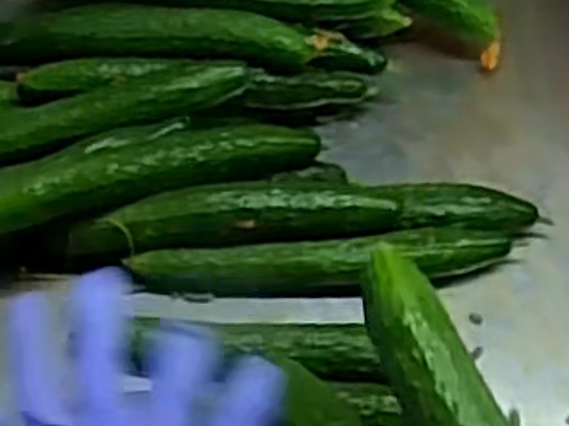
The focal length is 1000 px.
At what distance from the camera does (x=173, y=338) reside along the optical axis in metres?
0.472

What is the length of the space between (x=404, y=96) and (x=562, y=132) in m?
0.119

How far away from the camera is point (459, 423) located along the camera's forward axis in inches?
13.71

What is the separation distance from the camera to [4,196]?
2.020 ft

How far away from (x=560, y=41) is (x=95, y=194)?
0.421 meters

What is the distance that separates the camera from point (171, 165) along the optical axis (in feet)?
2.112

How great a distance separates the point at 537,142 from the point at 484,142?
0.039 metres

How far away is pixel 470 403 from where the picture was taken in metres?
0.354

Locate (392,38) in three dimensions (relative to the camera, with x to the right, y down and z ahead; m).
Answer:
(0.084, -0.140, 0.823)

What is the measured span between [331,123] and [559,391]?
0.833 feet

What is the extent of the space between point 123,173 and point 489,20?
318 mm

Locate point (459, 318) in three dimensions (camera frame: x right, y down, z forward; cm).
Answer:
(11.3, 7.0, 66.5)

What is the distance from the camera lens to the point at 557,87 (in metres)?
0.802

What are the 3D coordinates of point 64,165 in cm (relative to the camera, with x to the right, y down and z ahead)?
(-14.1, -3.0, 62.8)

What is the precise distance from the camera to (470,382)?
360mm

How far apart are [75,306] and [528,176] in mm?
396

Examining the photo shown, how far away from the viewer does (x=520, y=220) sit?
0.684m

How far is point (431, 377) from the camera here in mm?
360

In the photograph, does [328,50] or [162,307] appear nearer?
[162,307]
